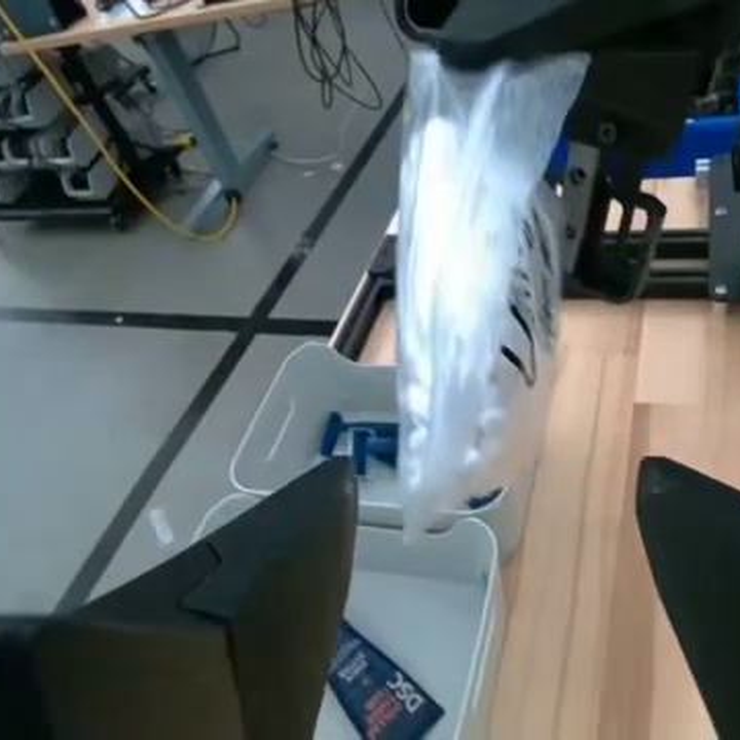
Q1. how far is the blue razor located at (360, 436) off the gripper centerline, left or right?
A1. 2.9 inches to the left

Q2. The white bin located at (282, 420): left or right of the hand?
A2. Left

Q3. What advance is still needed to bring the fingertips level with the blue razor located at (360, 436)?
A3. 14.9 inches

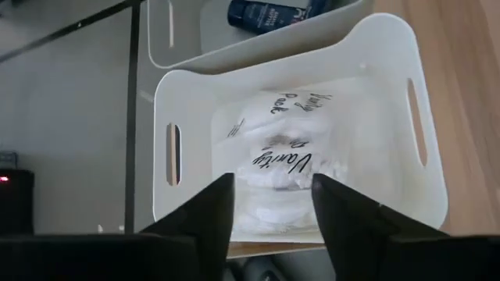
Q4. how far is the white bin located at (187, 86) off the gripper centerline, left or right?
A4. 2.7 inches to the left

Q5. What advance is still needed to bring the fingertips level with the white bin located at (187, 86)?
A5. 5.3 inches

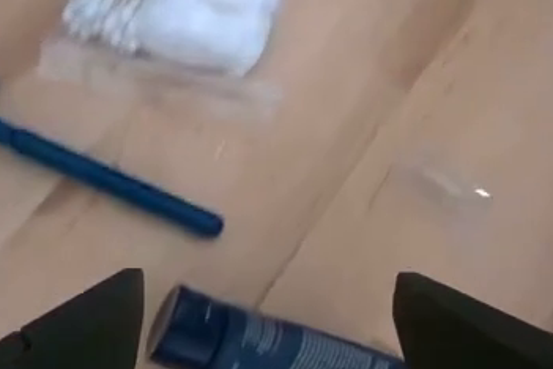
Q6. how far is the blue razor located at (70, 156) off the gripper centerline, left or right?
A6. 2.8 inches to the left

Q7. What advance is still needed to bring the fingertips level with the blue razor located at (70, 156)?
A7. 3.4 inches

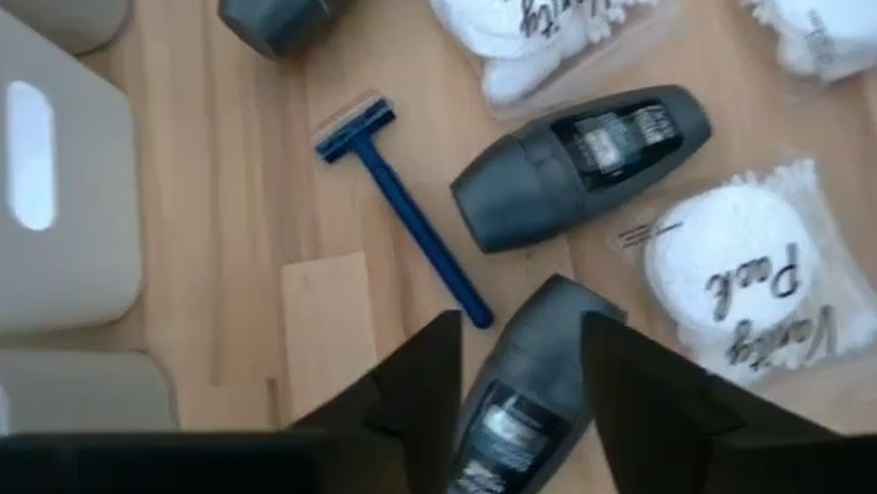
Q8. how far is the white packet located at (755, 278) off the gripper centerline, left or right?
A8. 3.7 inches to the right

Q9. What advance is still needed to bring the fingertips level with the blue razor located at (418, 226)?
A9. 4.5 inches

